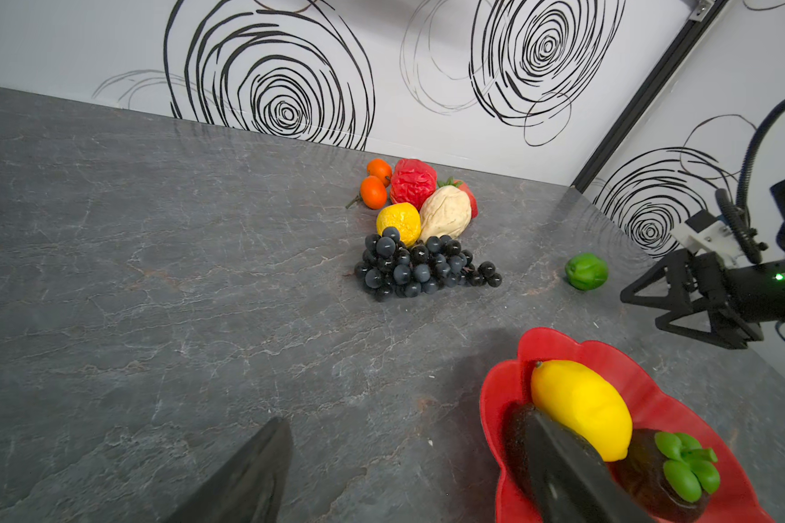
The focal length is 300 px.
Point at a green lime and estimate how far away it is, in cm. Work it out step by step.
Position in the image: (586, 270)
Edge pixels: (581, 254), (593, 288)
Size in the image = sqrt((593 - 581)**2 + (288 - 254)**2) = 36 px
True size ~ 5.1 cm
Distance from the camera = focal length * true size / size in the image = 300 * 5.1 / 36 = 42.5 cm
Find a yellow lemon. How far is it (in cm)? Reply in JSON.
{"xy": [571, 392], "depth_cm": 24.5}
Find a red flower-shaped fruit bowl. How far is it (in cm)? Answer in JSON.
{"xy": [655, 411], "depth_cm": 29.2}
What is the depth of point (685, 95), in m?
0.664
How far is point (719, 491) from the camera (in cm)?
25.4
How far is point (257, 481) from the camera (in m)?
0.075
